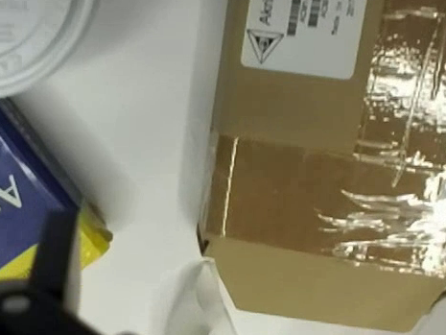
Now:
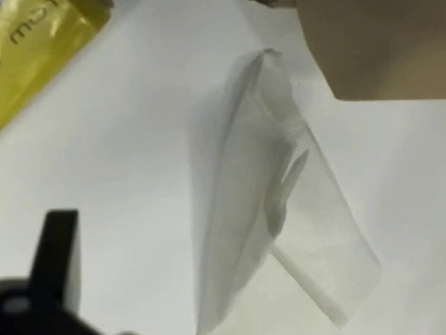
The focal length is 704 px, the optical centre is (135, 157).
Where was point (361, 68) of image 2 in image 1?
[251, 294]
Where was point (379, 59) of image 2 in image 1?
[259, 292]
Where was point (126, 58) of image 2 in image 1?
[117, 252]
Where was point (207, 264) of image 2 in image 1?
out of view
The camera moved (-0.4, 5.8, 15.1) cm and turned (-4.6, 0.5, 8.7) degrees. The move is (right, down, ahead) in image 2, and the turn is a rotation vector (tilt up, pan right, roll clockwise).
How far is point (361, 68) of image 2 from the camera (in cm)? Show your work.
Same point in image 1: (251, 294)
Lens distortion: small
Without the rotation = (251, 294) rotated by (4.6, -0.5, -8.7) degrees = (258, 218)
Parallax in y = 218 - 68 = 150 px
Pixels from centre = 218 - 157 = 61 px
Depth = (focal length × move down - pixels from centre × move ahead) / parallax = (704 × 5.8 - 61 × 15.1) / 150 = (4083.2 - 921.1) / 150 = 3162.1 / 150 = 21.1 cm
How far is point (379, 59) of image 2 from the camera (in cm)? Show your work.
Same point in image 1: (259, 292)
Lens distortion: small
Without the rotation = (259, 292) rotated by (4.6, -0.5, -8.7) degrees = (266, 215)
Parallax in y = 215 - 59 = 156 px
Pixels from centre = 215 - 157 = 58 px
Depth = (focal length × move down - pixels from centre × move ahead) / parallax = (704 × 5.8 - 58 × 15.1) / 156 = (4083.2 - 875.8) / 156 = 3207.4 / 156 = 20.6 cm
